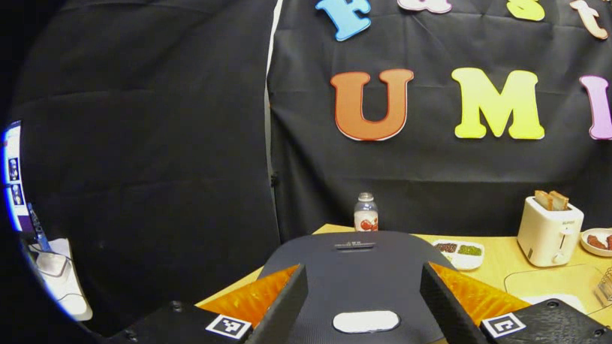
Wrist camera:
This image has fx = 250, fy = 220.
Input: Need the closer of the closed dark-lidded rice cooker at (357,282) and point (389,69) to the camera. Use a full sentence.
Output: The nearer to the camera, of the closed dark-lidded rice cooker at (357,282) and point (389,69), is the closed dark-lidded rice cooker at (357,282).
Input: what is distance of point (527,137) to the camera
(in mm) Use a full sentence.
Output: Relative to the camera, point (527,137) sits at a depth of 522 millimeters.
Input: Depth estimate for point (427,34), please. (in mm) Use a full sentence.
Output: Relative to the camera, point (427,34) sits at a depth of 651 millimeters.
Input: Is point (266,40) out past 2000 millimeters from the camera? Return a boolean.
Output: false
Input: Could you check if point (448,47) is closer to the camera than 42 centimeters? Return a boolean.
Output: false
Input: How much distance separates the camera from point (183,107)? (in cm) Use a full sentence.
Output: The z-distance from the camera to point (183,107) is 74.3 centimeters.
